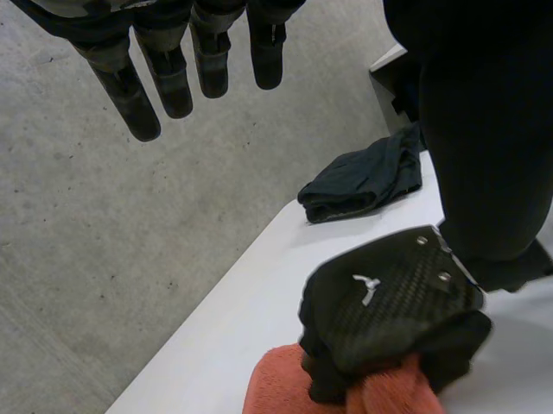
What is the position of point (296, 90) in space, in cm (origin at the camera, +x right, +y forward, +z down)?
(6.8, 118.9, -41.9)

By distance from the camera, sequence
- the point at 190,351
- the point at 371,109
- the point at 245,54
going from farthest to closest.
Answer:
the point at 371,109, the point at 245,54, the point at 190,351

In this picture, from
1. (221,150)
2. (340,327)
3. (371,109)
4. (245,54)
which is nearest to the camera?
(340,327)

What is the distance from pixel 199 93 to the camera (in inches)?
34.61

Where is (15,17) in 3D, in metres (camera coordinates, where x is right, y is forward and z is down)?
(-0.480, 0.620, -0.354)

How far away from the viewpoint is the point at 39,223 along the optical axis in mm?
572

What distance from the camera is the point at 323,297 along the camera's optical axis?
0.227m

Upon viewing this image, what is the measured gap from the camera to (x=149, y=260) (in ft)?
2.263

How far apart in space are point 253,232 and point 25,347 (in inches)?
20.69

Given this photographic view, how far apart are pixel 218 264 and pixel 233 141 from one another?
34.0 centimetres

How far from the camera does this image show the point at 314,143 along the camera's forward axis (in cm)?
119.0

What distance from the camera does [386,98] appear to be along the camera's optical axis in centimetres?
173.6

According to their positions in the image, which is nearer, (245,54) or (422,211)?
(422,211)

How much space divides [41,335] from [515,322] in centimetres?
64.4

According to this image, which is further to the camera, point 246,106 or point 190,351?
point 246,106

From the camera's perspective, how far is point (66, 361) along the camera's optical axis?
55.5 cm

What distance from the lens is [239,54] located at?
1.024m

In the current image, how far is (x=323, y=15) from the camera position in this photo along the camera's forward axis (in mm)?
1455

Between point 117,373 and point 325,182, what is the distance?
0.526 m

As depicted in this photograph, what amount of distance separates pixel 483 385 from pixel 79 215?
645mm

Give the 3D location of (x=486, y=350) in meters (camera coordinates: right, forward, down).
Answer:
(0.179, 0.287, 0.120)

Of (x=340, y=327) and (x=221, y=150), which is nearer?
(x=340, y=327)

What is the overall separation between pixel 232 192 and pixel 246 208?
57 mm
